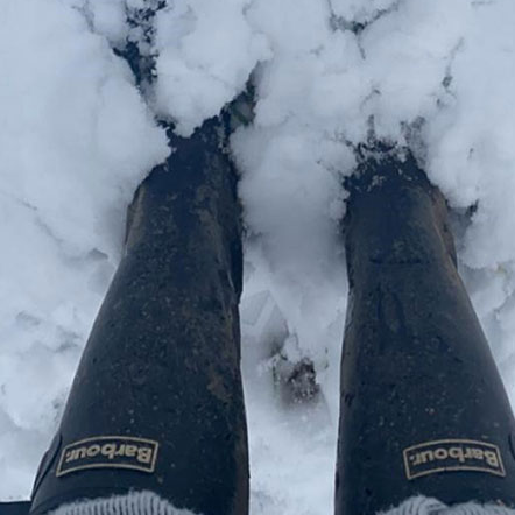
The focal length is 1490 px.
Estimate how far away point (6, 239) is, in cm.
131.0
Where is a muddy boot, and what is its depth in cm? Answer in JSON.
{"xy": [156, 359], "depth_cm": 103.8}
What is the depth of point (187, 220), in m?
1.19
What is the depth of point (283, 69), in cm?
126.5
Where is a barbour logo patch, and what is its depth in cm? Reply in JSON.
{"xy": [108, 454], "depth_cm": 94.9}
